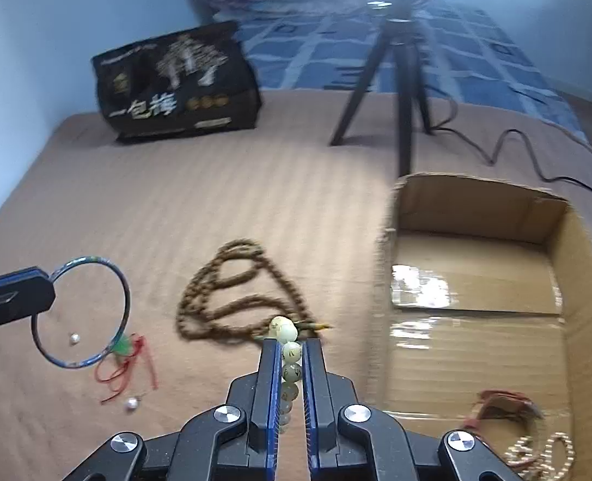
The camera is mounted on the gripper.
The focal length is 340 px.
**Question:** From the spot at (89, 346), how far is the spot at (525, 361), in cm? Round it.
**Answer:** Around 37 cm

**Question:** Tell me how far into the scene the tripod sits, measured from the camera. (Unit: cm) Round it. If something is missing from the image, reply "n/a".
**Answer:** Around 28 cm

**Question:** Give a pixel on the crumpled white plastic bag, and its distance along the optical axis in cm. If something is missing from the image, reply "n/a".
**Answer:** n/a

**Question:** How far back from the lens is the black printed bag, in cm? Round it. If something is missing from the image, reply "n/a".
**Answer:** Around 40 cm

